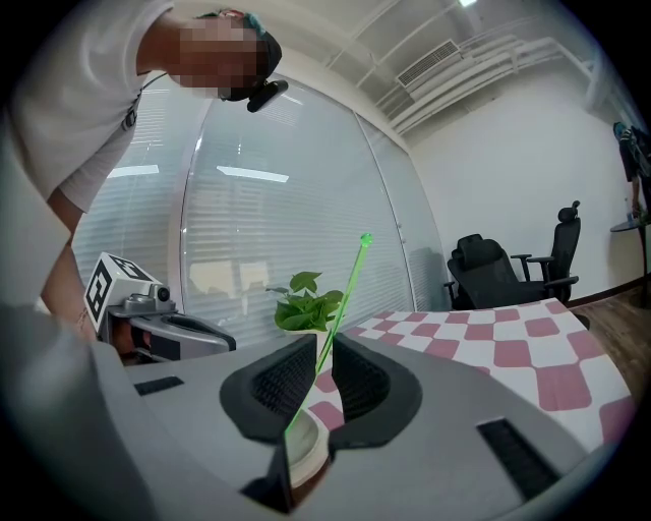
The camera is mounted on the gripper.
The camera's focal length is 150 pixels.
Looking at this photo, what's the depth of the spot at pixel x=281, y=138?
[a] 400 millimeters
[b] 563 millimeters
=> [b]
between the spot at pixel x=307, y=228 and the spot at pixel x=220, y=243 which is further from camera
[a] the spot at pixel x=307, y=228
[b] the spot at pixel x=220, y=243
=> [a]
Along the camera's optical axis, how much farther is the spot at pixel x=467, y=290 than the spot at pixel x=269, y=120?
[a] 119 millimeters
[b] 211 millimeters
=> [b]
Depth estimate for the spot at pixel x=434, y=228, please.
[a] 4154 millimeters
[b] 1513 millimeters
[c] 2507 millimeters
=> [b]
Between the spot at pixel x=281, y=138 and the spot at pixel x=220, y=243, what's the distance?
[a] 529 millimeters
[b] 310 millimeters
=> [a]
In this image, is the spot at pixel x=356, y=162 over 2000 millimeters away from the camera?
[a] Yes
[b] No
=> [b]
